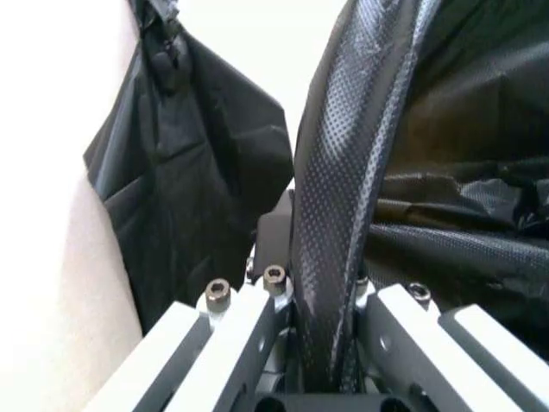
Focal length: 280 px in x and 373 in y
[INFO] viewer distance to the point at (165, 282): 334mm
[INFO] the point at (224, 383) → the point at (275, 39) length: 515mm
[INFO] Euclidean distance the point at (344, 255) to the point at (133, 59): 328mm
[INFO] sensor-to-point at (224, 383) distance: 60mm
[INFO] lens-to-point at (133, 59) distance: 318mm
[INFO] distance from camera to the point at (275, 39): 507mm
[INFO] the point at (317, 293) distance from viewpoint: 84mm
